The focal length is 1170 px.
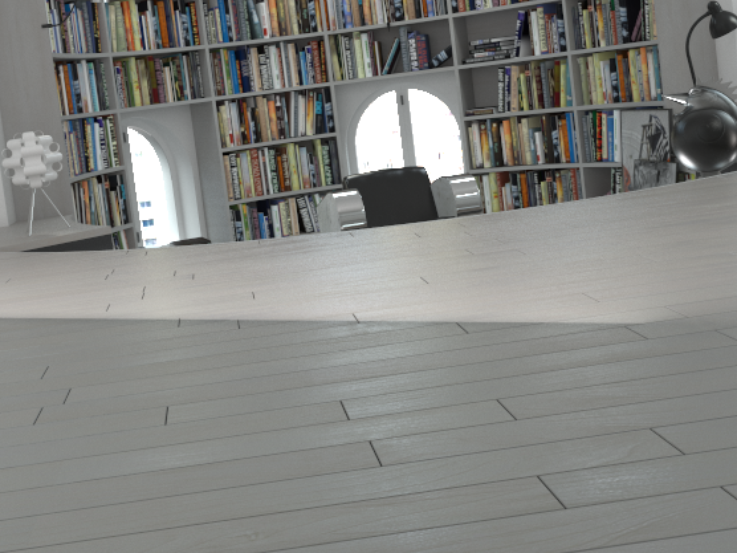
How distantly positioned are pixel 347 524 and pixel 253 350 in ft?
3.67

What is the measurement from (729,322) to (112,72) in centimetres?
595

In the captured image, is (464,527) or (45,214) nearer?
(464,527)

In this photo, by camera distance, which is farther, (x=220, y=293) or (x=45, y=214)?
(x=45, y=214)

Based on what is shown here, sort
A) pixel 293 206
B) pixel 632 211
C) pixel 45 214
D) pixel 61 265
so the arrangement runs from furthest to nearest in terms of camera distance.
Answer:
pixel 293 206
pixel 45 214
pixel 61 265
pixel 632 211

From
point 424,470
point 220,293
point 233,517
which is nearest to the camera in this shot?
point 233,517

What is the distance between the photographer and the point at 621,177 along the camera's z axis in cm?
793

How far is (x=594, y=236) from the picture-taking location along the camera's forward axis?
146 inches

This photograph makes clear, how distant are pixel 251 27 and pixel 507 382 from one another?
689 cm

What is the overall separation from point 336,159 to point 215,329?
600 centimetres

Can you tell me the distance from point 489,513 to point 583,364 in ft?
2.41

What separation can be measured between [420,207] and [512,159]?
1.77 m

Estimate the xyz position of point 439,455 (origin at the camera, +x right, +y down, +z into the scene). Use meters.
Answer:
(0.10, 0.27, 1.80)

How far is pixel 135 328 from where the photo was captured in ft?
10.1

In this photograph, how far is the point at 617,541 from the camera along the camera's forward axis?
56.1 inches

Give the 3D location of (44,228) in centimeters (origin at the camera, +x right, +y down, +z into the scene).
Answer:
(-173, -25, 616)

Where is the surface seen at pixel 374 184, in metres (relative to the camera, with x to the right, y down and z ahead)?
(0.03, -0.55, 7.06)

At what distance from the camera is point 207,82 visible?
8.39 meters

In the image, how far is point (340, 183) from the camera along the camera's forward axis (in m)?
8.88

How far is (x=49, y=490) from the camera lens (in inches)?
71.8

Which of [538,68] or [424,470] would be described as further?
[538,68]

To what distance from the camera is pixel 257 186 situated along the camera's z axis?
8670 mm

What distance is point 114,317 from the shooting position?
10.7ft
